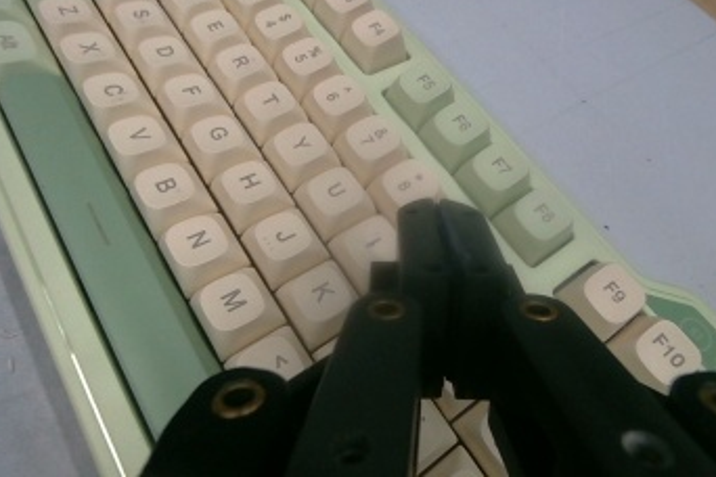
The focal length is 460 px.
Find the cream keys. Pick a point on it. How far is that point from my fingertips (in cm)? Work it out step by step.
Where the fingertips would meet: at (435, 252), depth ~ 11.2 cm
Cream keys: at (273, 151), depth ~ 13.3 cm
Ahead = object depth - fingertip depth = 13.3 - 11.2 = 2.1 cm
Right of the fingertips ~ -4.5 cm
Down from the fingertips ~ -2.8 cm
Total distance = sqrt(ahead**2 + right**2 + down**2) = sqrt(2.1**2 + (-4.5)**2 + (-2.8)**2) = 5.7 cm
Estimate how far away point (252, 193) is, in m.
0.123
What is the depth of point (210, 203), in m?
0.122
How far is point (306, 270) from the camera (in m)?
0.116
